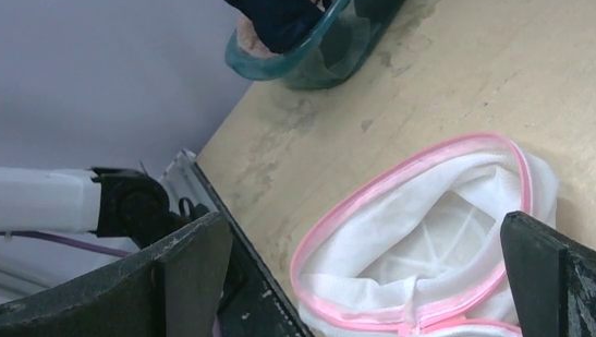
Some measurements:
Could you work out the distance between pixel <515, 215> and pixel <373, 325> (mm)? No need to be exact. 199 mm
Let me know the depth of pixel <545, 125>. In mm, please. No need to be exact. 328 mm
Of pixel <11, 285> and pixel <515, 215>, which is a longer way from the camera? pixel <11, 285>
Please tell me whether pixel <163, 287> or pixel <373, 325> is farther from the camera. pixel <373, 325>
